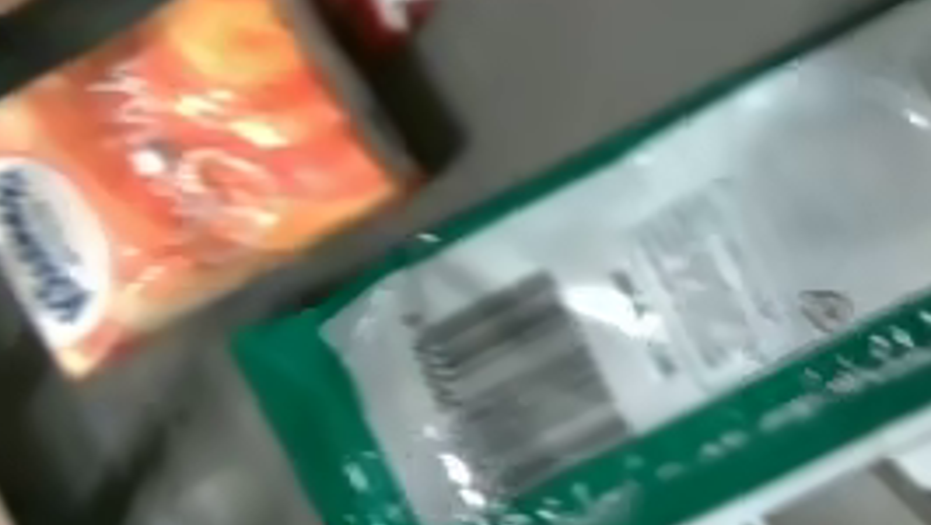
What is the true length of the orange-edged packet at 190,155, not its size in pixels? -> Around 7.3 cm.
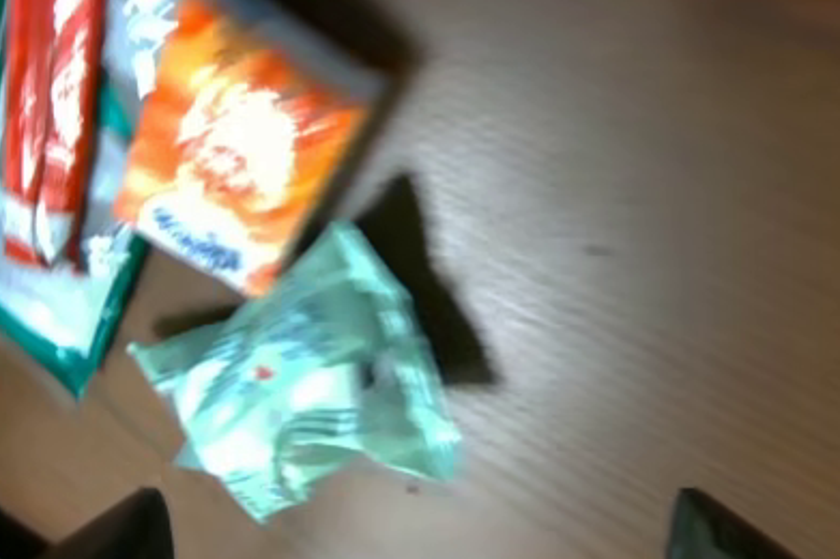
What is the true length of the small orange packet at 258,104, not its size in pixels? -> Around 7.5 cm.
